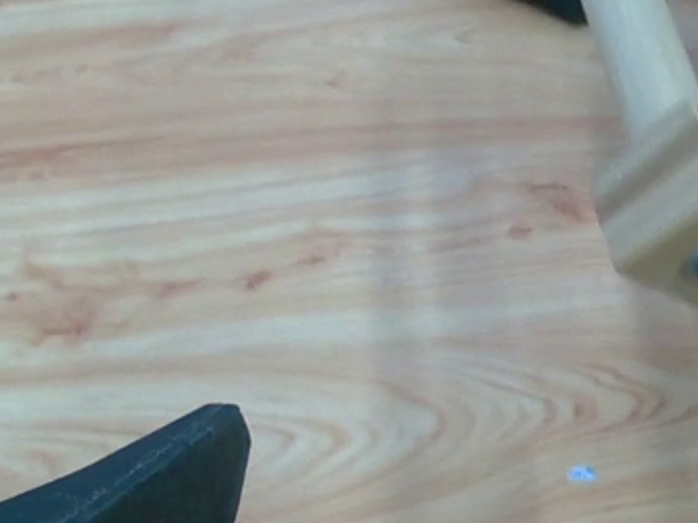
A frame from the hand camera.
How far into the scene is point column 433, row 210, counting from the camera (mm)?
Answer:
About 321 mm from the camera.
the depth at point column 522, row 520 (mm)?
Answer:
Somewhere near 247 mm.
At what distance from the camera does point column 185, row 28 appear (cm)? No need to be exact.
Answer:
Roughly 41 cm.
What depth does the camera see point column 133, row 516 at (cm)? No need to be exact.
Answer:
Close to 11 cm.
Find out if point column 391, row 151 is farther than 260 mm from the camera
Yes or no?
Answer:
yes
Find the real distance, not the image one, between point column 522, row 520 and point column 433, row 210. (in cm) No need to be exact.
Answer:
My estimate is 12 cm.
